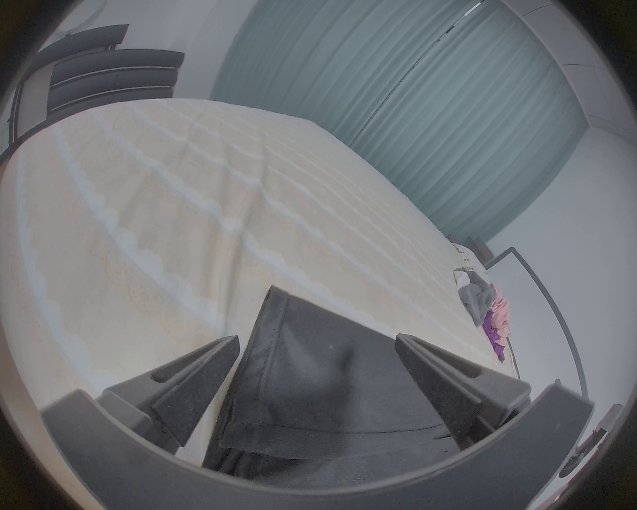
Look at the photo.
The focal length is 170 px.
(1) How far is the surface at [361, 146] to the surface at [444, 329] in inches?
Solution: Roughly 58.5 inches in a straight line.
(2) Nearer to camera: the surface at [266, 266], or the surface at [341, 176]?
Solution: The surface at [266, 266], it seems.
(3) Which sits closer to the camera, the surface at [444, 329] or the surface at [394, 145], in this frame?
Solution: The surface at [444, 329] is closer.
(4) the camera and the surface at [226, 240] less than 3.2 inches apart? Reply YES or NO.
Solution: NO
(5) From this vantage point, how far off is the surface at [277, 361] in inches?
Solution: 3.7 inches from the camera.
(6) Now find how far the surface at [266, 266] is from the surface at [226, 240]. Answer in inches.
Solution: I get 1.6 inches.
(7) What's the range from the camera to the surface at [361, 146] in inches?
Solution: Maybe 51.1 inches.
